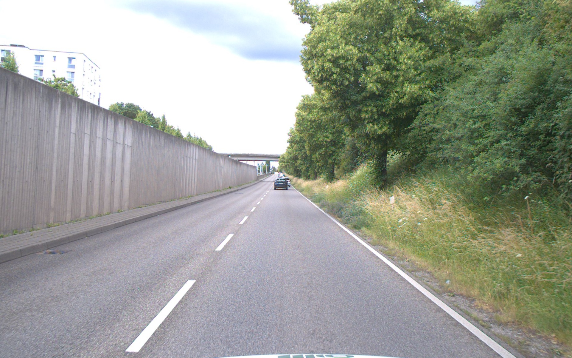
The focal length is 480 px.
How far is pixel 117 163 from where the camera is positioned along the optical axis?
55.2 feet

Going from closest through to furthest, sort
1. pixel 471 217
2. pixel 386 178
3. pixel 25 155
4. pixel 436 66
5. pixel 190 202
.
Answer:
pixel 471 217 < pixel 25 155 < pixel 436 66 < pixel 386 178 < pixel 190 202

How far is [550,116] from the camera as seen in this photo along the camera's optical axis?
9204 mm

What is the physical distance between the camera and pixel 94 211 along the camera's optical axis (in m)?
14.9

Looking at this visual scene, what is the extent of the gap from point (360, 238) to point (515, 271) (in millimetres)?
6539

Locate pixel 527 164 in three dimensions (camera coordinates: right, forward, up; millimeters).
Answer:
(5056, 10270, 233)

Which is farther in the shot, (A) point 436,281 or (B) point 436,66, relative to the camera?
(B) point 436,66

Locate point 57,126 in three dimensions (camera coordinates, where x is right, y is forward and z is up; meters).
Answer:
(-5.94, 12.23, 1.20)

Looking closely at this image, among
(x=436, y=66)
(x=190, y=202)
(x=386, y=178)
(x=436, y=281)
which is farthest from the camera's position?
(x=190, y=202)

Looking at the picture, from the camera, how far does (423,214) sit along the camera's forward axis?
414 inches

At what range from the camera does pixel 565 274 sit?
5714 millimetres

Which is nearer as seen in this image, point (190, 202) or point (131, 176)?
point (131, 176)

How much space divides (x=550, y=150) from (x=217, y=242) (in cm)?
748

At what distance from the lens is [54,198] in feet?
40.0

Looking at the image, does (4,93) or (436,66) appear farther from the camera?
(436,66)

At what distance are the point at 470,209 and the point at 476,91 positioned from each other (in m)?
3.49

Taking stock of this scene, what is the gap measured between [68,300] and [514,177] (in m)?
8.42

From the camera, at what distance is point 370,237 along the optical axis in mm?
13181

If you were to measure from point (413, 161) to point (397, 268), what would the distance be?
44.3ft

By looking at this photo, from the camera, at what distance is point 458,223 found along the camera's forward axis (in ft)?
32.3

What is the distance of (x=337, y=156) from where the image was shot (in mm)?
39182

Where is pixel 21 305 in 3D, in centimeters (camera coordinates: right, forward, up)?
(-321, 574, -147)

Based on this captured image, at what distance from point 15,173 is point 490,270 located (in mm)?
9556
